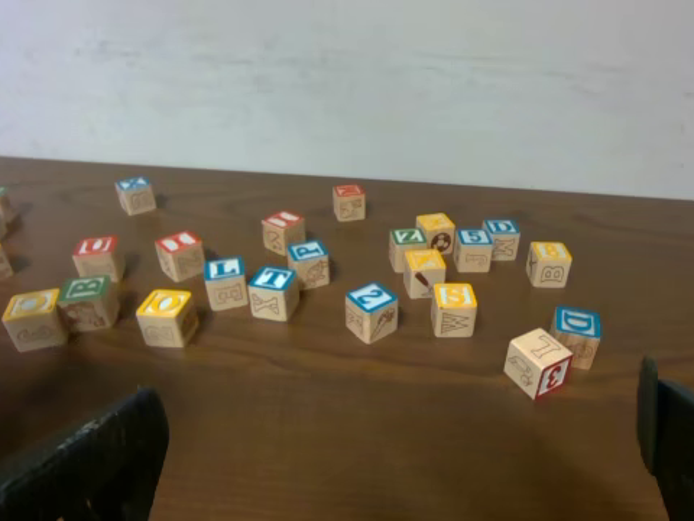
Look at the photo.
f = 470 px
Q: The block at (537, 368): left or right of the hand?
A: From what I can see, right.
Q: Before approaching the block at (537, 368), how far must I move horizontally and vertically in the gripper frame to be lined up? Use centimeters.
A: Move 8.6cm to the right and 11.3cm down.
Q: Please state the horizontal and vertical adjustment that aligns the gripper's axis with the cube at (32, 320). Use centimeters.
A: It's 25.5cm to the left and 10.1cm down.
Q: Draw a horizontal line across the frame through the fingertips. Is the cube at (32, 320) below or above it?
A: In the frame, the cube at (32, 320) is above the fingertips.
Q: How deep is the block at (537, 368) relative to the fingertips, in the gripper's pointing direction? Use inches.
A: Still 6.6in.
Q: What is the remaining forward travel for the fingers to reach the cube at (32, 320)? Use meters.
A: 0.201m or so.
